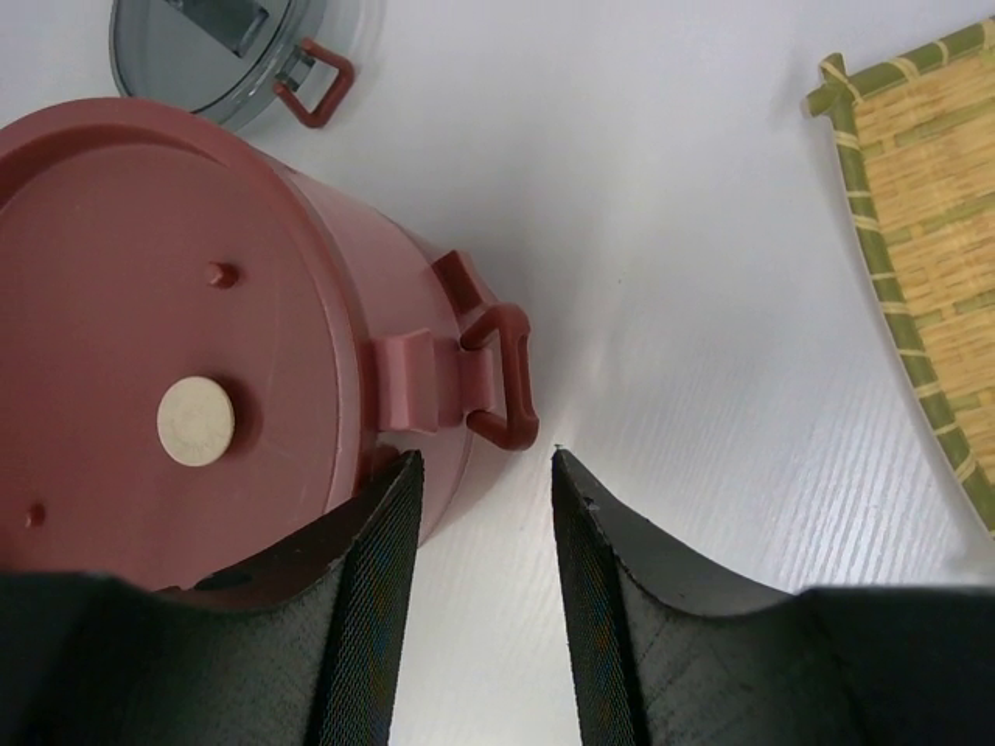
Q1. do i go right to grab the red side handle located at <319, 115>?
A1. no

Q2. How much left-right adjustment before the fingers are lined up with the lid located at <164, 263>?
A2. 7.5 cm left

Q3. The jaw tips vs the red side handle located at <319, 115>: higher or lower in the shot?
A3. lower

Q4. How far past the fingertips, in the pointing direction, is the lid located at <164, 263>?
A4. 3.3 cm

